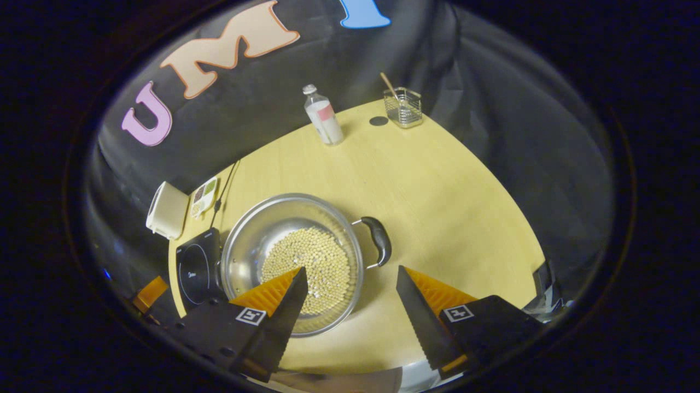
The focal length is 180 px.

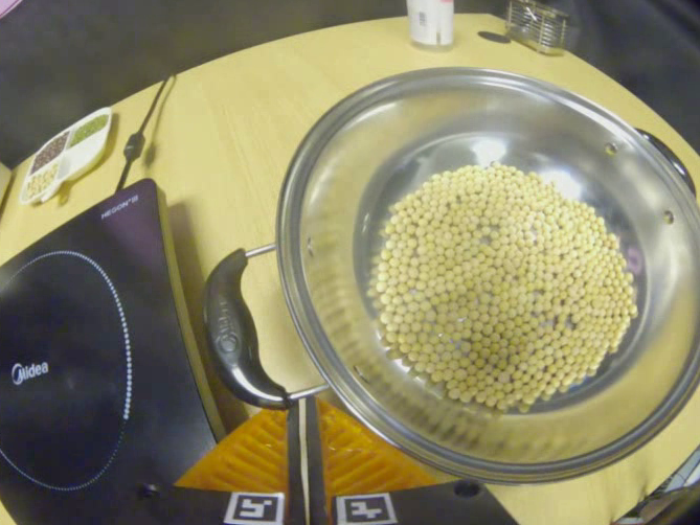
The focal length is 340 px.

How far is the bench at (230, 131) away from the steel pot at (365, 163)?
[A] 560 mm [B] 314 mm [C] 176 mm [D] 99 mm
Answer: C
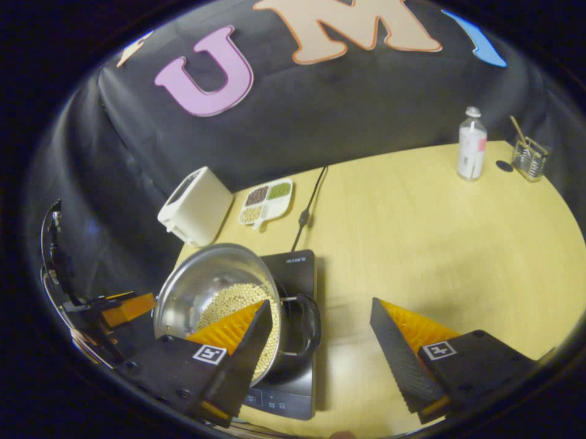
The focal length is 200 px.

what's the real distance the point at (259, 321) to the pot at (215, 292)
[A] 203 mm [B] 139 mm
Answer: A
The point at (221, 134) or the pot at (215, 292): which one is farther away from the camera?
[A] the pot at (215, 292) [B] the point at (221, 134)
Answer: B
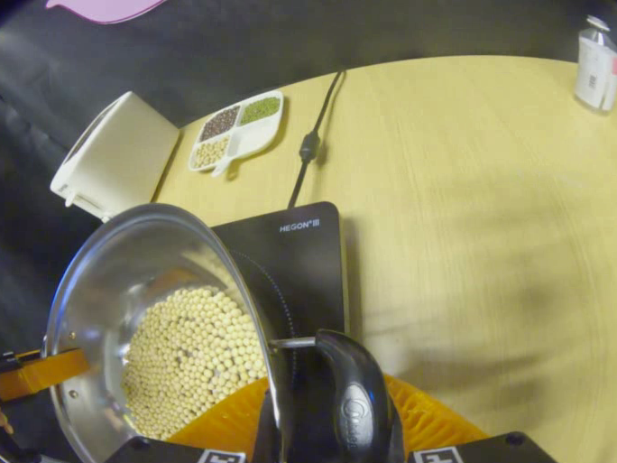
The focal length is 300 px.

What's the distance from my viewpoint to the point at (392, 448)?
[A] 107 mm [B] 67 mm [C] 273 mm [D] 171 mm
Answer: B
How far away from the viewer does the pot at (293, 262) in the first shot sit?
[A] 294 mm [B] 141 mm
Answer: A
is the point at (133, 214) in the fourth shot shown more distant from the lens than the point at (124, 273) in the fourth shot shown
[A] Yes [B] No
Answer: B
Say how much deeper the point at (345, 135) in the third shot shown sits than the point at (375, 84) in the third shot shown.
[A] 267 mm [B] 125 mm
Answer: B
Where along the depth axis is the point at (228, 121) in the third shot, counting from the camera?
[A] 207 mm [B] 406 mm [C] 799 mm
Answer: B
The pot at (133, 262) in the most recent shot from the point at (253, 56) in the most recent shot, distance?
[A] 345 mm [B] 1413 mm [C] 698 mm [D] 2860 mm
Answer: A
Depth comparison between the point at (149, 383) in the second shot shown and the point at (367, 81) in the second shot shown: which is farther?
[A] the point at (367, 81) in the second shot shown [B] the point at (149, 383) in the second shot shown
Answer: A
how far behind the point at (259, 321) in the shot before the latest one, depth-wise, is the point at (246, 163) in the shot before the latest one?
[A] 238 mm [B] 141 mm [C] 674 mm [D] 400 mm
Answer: D
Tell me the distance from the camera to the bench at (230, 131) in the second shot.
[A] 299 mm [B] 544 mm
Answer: A
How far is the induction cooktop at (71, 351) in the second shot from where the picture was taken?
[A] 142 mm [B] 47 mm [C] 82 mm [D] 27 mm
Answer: A
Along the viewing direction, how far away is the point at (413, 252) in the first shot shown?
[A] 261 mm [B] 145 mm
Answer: A
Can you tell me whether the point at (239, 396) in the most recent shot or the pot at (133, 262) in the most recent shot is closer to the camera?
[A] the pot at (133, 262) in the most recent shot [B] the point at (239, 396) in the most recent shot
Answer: B
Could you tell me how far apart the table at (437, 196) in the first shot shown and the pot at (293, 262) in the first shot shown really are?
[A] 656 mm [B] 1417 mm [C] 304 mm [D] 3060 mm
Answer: C
